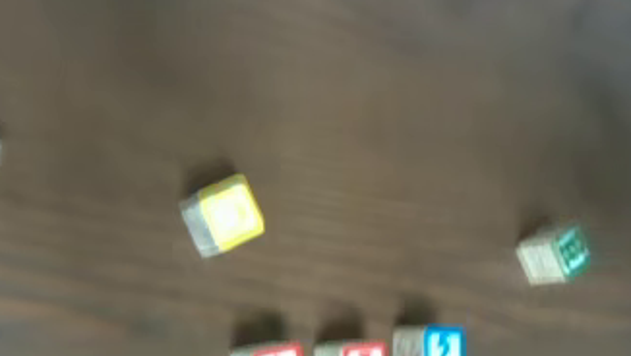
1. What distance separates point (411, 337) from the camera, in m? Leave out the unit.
0.391
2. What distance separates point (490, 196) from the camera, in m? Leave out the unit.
0.478
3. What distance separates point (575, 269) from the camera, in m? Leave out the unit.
0.466
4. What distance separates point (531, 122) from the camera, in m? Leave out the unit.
0.517
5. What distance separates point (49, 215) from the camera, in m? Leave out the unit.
0.313
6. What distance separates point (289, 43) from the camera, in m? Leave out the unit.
0.415
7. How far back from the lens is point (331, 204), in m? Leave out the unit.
0.405
